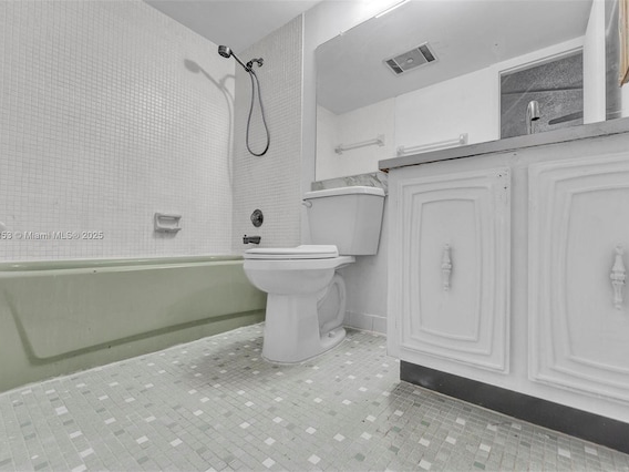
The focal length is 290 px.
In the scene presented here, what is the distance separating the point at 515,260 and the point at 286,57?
2.05 meters

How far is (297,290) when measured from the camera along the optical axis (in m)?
1.20

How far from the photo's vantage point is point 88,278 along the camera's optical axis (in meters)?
1.13

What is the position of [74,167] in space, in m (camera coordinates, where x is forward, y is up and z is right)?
(1.66, 0.39, -1.38)

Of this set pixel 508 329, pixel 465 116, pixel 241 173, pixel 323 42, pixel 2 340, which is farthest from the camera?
pixel 241 173

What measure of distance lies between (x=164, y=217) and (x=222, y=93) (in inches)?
45.6

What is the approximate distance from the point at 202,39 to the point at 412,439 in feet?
9.22

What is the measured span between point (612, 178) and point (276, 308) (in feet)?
3.65

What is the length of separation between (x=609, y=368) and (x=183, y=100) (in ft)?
8.47

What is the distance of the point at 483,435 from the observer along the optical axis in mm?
753

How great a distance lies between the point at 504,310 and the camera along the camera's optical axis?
2.55 feet

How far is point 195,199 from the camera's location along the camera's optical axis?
221 cm

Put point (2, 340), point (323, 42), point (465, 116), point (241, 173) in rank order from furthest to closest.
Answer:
1. point (241, 173)
2. point (323, 42)
3. point (465, 116)
4. point (2, 340)

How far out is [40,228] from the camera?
1.54 meters

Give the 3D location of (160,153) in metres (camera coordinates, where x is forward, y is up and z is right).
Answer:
(2.01, 0.58, -1.08)

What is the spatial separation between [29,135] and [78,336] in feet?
3.81

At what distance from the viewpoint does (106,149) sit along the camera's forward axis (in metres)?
1.77

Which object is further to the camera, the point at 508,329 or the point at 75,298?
the point at 75,298

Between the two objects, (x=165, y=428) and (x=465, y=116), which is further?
(x=465, y=116)

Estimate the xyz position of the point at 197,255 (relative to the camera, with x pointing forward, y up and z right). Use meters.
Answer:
(2.20, -0.15, -0.89)

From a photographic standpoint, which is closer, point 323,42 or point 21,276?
point 21,276

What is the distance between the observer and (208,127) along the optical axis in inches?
90.6

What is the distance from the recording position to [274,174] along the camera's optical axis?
83.8 inches
